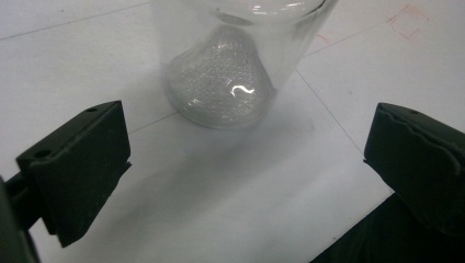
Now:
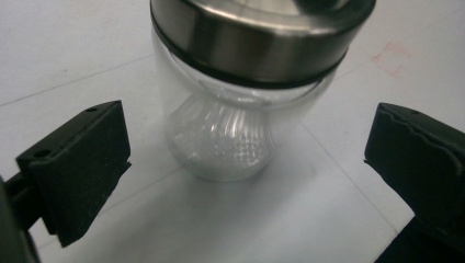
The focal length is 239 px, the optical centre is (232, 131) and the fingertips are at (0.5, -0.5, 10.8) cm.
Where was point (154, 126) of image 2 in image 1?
[150, 71]
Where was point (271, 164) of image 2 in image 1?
[268, 115]
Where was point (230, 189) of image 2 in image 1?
[226, 136]
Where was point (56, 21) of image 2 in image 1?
out of view
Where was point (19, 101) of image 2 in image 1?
[14, 37]
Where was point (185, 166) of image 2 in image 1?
[181, 111]
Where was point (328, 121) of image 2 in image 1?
[332, 78]
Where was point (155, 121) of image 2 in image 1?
[152, 66]
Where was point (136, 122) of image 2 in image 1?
[133, 66]
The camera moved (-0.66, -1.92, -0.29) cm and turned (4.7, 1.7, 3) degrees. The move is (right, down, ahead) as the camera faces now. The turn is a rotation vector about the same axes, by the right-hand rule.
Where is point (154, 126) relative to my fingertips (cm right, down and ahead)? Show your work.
Same point in image 1: (150, 71)
Lens distortion: small
Without the rotation = (150, 71) rotated by (-4.7, -1.7, -3) degrees = (141, 95)
Parallax in y = 95 - 126 = -31 px
Pixels from centre = 95 - 131 = -36 px
Depth = (focal length * move down - pixels from centre * move ahead) / parallax = (239 * (-1.92) - (-36) * (-0.29)) / (-31) = (-458.88 - 10.44) / (-31) = -469.32 / (-31) = 15.1 cm
Right of the camera = (x - centre x) * depth / focal length = (154 - 232) * 15.1 / 239 = -4.9 cm
Down from the camera = (y - centre y) * depth / focal length = (126 - 131) * 15.1 / 239 = -0.3 cm
From the fingertips = (right, down, depth) - fingertips = (-4.9, -0.3, 15.1) - (0.5, -0.5, 10.8) = (-5.4, 0.2, 4.3) cm
Is that point where the fingertips would close? no
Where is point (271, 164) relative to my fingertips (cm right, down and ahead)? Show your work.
Same point in image 1: (268, 115)
Lens distortion: small
Without the rotation = (268, 115) rotated by (-4.7, -1.7, -3) degrees = (260, 133)
Parallax in y = 133 - 164 = -31 px
Pixels from centre = 133 - 131 = 2 px
Depth = (focal length * move down - pixels from centre * move ahead) / parallax = (239 * (-1.92) - 2 * (-0.29)) / (-31) = (-458.88 - (-0.58)) / (-31) = -458.3 / (-31) = 14.8 cm
Right of the camera = (x - centre x) * depth / focal length = (271 - 232) * 14.8 / 239 = 2.4 cm
Down from the camera = (y - centre y) * depth / focal length = (164 - 131) * 14.8 / 239 = 2.0 cm
From the fingertips = (right, down, depth) - fingertips = (2.4, 2.0, 14.8) - (0.5, -0.5, 10.8) = (1.9, 2.5, 4.0) cm
Is that point where the fingertips would close? no
